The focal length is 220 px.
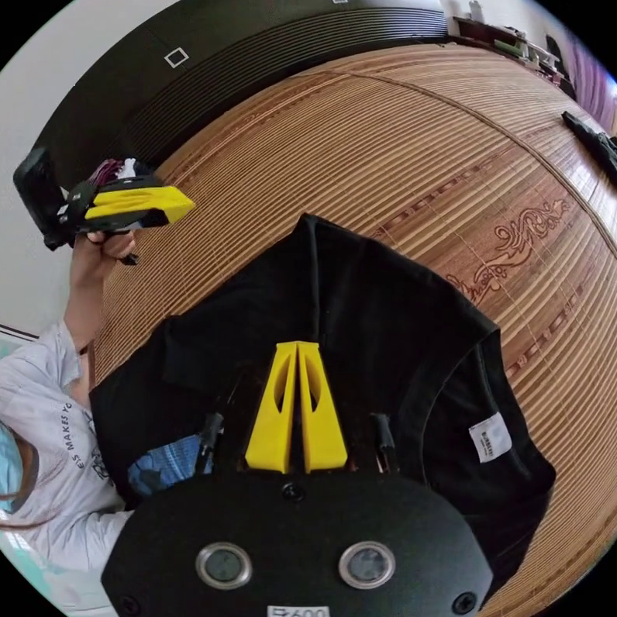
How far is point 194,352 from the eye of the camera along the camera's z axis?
13.02 inches

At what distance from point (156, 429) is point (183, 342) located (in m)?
0.188

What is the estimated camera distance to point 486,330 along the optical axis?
0.620ft

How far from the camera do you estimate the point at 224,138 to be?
57.9 cm

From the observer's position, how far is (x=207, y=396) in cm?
29.9

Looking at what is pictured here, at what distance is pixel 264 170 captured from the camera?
0.435 meters

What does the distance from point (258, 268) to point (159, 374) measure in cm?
28.7

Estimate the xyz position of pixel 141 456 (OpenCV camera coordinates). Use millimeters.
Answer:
(-361, 320, 315)

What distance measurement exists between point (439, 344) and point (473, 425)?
10.2 cm

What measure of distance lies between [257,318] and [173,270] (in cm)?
30.4

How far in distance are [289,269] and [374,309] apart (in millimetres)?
130

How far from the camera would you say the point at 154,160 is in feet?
2.802

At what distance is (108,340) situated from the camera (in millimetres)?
499

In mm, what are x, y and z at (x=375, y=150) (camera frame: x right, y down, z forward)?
(129, -297, 341)

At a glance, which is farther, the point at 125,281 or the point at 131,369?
the point at 125,281

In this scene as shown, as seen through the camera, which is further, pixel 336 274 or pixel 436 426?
pixel 336 274

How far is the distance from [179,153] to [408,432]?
49.95 inches

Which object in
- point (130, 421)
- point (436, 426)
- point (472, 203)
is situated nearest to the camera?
point (436, 426)

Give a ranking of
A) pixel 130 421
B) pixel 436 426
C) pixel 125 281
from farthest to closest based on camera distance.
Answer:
pixel 125 281, pixel 130 421, pixel 436 426

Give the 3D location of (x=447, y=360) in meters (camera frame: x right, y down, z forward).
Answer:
(0.154, 0.055, 0.208)

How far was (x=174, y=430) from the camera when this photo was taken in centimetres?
30.4

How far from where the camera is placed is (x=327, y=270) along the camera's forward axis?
0.292 meters

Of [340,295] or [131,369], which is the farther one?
[131,369]
